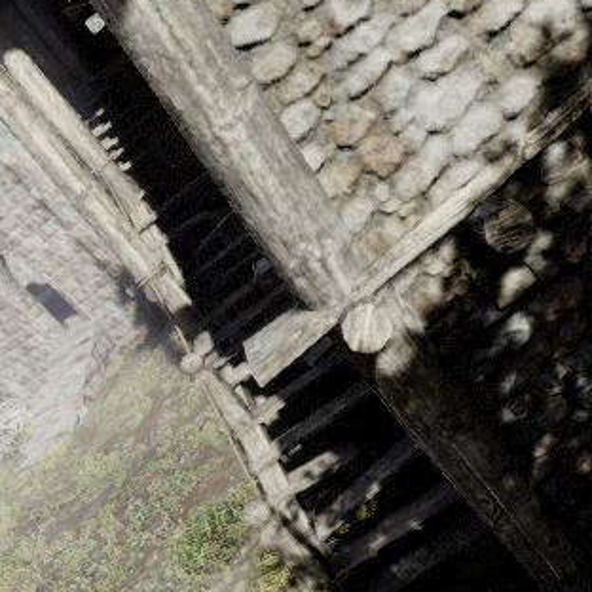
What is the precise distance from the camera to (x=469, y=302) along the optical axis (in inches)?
154

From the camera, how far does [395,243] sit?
371cm

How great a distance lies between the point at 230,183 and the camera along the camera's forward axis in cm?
355

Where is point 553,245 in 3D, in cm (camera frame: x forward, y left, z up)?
(390, -172, 33)

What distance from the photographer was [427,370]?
384cm

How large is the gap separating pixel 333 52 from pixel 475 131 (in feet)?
3.21

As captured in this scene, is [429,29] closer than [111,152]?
Yes

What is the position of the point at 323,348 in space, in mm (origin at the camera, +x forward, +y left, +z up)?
(8154, -405, -711)

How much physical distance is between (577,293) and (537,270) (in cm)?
36

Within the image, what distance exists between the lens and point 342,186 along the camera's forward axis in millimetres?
3667

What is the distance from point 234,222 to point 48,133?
452 inches

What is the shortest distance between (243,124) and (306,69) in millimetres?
502

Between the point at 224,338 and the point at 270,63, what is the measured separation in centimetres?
566

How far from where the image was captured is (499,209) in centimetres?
346

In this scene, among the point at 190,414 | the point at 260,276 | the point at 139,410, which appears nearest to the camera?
the point at 260,276

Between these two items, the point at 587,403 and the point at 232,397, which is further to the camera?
the point at 232,397

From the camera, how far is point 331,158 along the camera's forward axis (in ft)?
11.9

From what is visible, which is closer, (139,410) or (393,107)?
(393,107)

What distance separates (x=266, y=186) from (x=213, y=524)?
24.7 ft

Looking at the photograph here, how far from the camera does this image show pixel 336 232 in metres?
3.66

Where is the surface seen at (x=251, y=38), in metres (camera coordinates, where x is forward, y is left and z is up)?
(3.46, 0.23, 1.42)

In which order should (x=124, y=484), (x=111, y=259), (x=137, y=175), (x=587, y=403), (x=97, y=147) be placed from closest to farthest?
(x=587, y=403) < (x=97, y=147) < (x=137, y=175) < (x=124, y=484) < (x=111, y=259)

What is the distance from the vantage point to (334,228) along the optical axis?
144 inches
